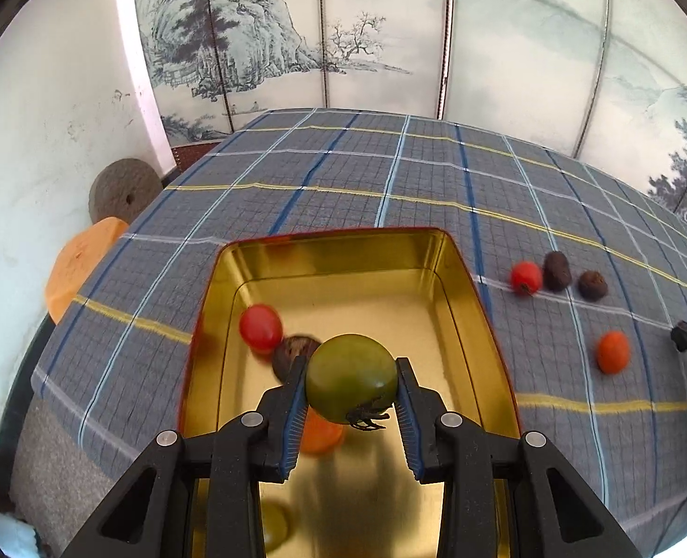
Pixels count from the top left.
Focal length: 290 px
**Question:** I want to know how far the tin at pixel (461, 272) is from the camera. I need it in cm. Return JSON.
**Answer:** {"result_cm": 18.6}

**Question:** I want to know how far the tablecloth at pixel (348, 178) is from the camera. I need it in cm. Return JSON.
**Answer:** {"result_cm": 35.3}

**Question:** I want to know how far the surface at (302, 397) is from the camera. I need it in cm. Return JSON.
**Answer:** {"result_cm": 9.5}

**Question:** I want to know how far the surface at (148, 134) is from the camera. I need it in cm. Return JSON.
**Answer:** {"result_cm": 122.9}

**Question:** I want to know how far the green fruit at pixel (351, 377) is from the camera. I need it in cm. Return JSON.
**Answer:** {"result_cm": 9.3}

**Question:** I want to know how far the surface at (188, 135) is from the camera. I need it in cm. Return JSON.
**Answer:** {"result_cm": 126.9}

